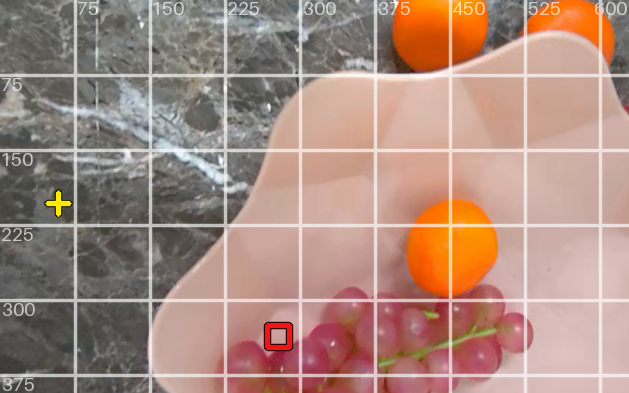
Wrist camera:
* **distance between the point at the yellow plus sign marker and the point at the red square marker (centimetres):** 12.1
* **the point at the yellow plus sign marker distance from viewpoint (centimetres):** 24.3
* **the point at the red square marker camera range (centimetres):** 21.5
